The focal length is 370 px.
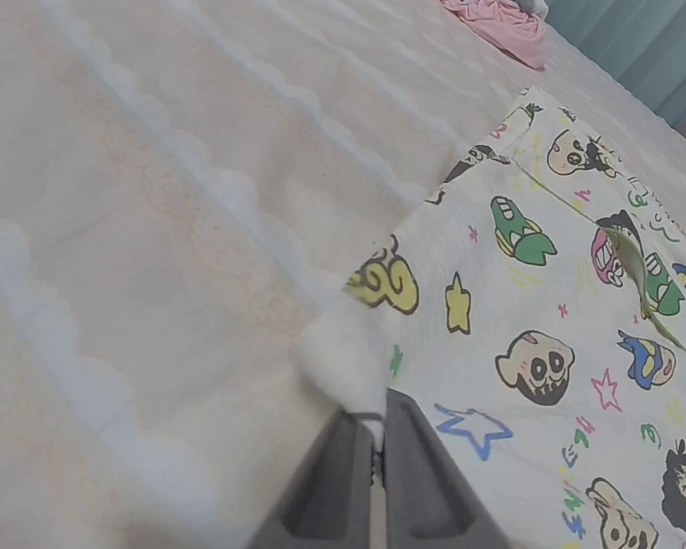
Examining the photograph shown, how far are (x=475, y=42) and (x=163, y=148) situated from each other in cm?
42.7

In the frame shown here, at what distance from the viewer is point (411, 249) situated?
11.8 centimetres

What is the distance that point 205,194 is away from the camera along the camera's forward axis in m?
0.132

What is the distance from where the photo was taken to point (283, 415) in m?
0.107

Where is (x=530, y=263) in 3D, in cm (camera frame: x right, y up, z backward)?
(8.9, 0.3, -16.2)

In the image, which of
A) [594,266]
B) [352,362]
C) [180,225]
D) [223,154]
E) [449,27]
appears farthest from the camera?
[449,27]

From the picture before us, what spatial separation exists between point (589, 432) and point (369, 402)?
0.107 meters

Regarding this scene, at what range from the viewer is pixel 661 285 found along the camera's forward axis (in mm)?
215

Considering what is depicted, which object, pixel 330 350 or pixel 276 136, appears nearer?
pixel 330 350

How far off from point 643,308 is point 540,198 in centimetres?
11.8

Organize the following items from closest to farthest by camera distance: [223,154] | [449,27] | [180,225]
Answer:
1. [180,225]
2. [223,154]
3. [449,27]

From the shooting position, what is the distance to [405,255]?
4.53 inches

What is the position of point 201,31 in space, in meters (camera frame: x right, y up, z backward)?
(-0.090, 0.143, -0.185)

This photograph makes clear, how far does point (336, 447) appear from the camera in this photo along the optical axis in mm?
77

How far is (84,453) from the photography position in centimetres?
8.2

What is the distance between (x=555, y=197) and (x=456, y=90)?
0.129 meters

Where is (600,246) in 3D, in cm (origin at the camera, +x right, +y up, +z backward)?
(16.1, 1.2, -19.8)

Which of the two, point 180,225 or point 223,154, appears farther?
point 223,154

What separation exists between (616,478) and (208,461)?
150mm

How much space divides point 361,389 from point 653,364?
0.187 meters

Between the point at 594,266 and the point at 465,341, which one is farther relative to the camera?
the point at 594,266

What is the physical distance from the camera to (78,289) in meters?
0.100

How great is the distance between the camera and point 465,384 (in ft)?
0.384
